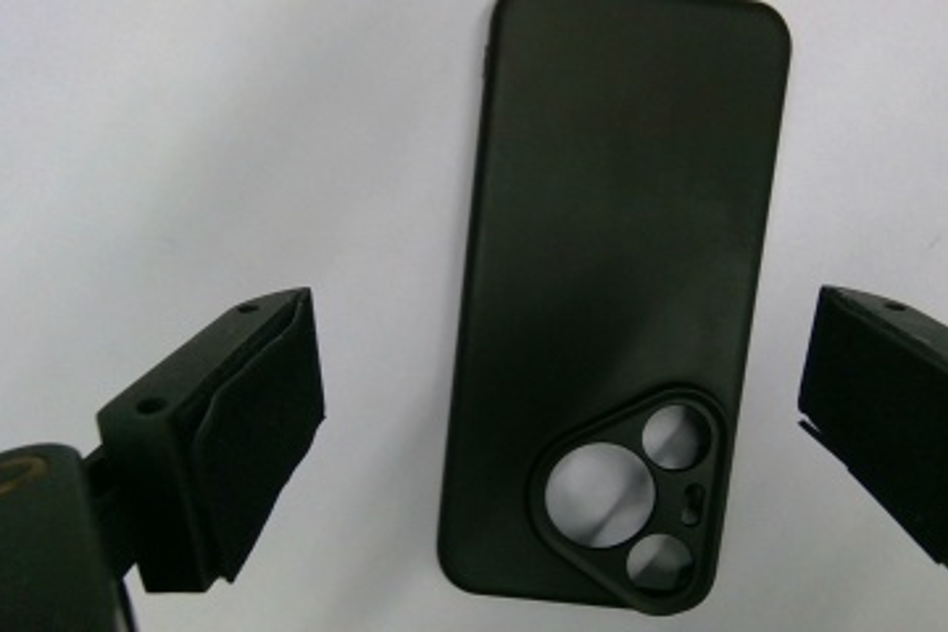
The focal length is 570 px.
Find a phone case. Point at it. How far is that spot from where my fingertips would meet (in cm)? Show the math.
Where the fingertips would meet: pixel (578, 348), depth ~ 11.2 cm
Phone case: pixel (635, 85), depth ~ 14.6 cm
Ahead = object depth - fingertip depth = 14.6 - 11.2 = 3.4 cm
Right of the fingertips ~ 1.8 cm
Down from the fingertips ~ -6.5 cm
Straight-line distance = sqrt(ahead**2 + right**2 + down**2) = sqrt(3.4**2 + 1.8**2 + (-6.5)**2) = 7.6 cm
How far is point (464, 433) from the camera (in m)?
0.152
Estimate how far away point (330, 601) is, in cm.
16.5
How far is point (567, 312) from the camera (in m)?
0.150
